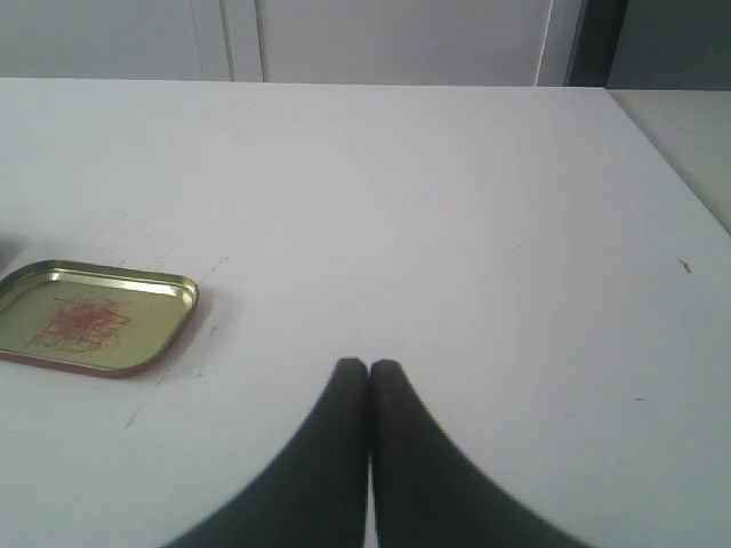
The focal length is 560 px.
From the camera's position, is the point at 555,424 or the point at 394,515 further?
the point at 555,424

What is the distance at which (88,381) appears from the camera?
0.332m

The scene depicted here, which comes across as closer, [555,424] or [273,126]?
[555,424]

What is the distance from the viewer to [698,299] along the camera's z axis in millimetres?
397

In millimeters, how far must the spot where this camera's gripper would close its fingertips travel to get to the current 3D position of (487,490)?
55

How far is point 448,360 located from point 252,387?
11.9 centimetres

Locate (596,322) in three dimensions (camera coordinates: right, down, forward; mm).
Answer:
(155, 50, 377)

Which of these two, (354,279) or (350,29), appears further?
(350,29)

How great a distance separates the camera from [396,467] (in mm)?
74

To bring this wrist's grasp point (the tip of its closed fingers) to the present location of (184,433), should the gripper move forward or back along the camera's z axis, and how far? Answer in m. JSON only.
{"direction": "forward", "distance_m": 0.184}

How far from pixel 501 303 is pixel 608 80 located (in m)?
0.537

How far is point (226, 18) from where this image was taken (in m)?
0.768

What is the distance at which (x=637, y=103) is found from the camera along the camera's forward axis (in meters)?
0.695

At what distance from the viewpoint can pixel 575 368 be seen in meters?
0.344

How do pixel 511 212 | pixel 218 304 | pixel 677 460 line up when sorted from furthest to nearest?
pixel 511 212, pixel 218 304, pixel 677 460

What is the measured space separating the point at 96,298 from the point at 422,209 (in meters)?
0.264

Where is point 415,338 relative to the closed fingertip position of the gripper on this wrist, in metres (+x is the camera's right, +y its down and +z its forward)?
(0.034, 0.027, 0.243)

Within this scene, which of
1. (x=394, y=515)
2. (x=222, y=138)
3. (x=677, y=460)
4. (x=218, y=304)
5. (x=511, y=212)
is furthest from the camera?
(x=222, y=138)

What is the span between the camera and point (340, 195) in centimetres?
50.7

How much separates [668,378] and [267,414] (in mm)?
236

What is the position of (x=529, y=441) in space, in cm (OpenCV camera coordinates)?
(8.8, 10.3, 30.2)

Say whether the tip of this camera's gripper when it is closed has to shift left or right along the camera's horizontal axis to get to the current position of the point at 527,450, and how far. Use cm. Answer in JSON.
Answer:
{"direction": "right", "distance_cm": 8.6}

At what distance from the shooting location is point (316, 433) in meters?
0.083

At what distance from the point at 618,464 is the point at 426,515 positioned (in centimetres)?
27.4

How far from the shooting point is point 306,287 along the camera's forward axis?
40.4 cm

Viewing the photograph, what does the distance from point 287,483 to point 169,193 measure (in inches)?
18.59

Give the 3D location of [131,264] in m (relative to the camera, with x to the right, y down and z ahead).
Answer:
(-0.173, 0.013, 0.423)
